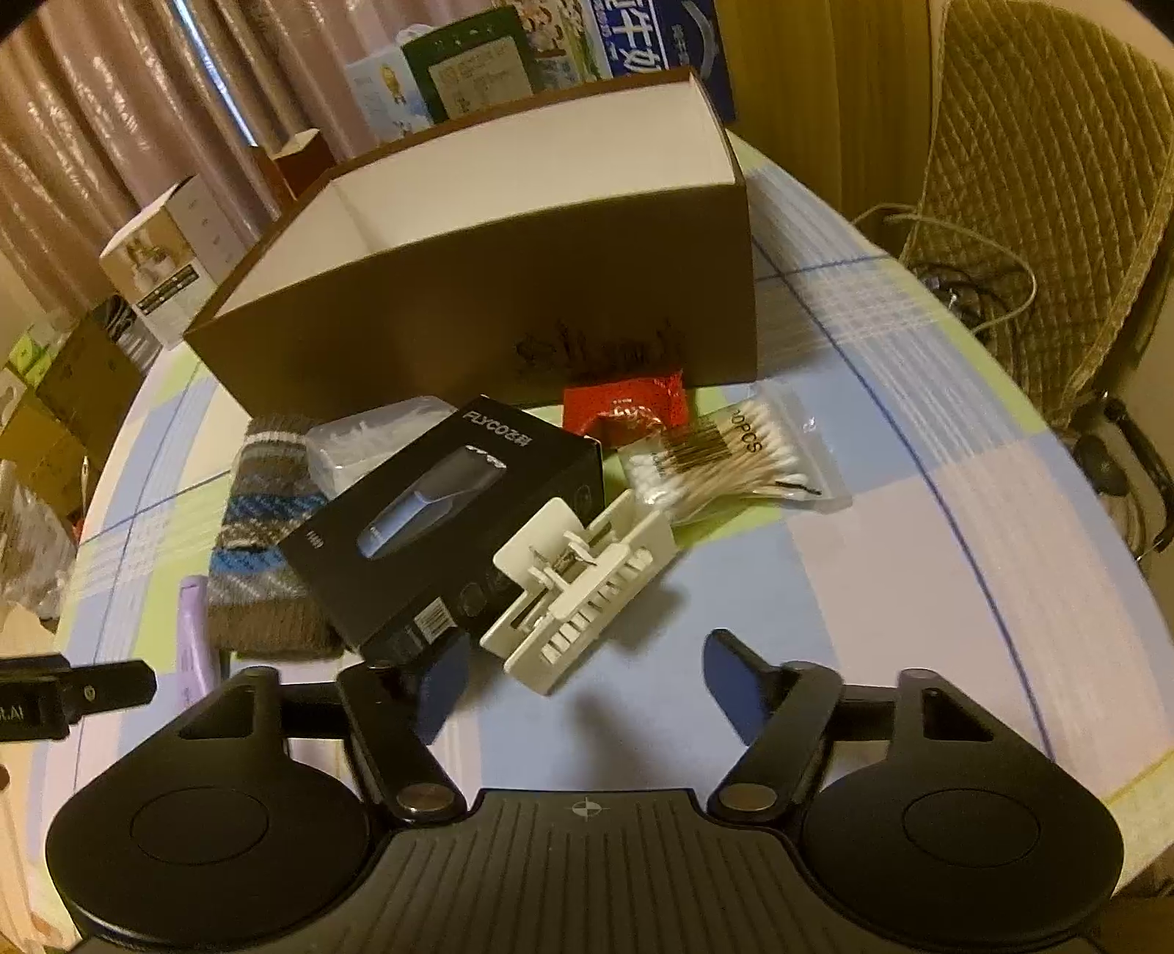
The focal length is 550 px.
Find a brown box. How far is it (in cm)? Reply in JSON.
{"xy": [511, 253], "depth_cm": 22.5}
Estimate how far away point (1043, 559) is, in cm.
18.1
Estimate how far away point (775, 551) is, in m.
0.225
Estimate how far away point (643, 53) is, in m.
0.412
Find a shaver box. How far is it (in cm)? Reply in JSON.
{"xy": [397, 558], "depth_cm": 19.9}
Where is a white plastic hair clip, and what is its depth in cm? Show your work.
Position in the image: (577, 574)
Endpoints: (494, 652), (636, 499)
Span in the image = √((636 − 494)² + (652 − 499)²) = 209 px
Real span ≈ 8.5 cm
Depth = focal length × real span / span in the image = 550 × 8.5 / 209 = 22.4 cm
